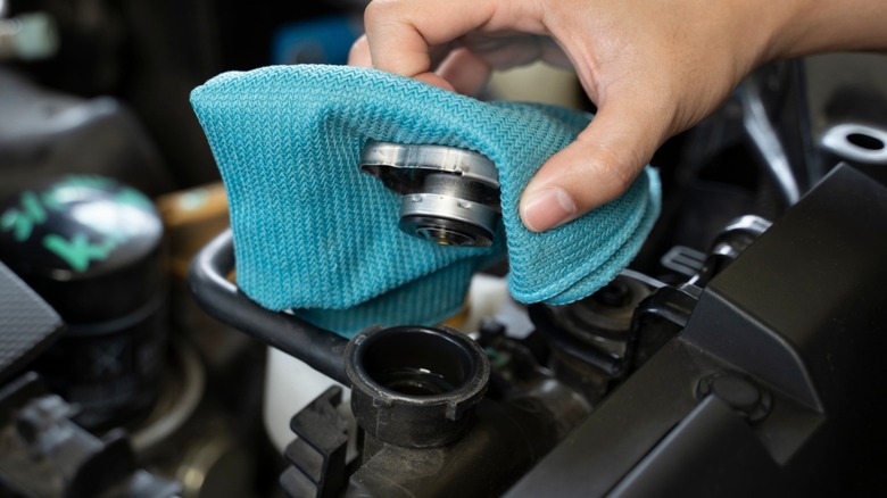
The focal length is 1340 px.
- What's the depth to the teal microfiber cloth at x=355, y=215?
- Approx. 54.2 centimetres.
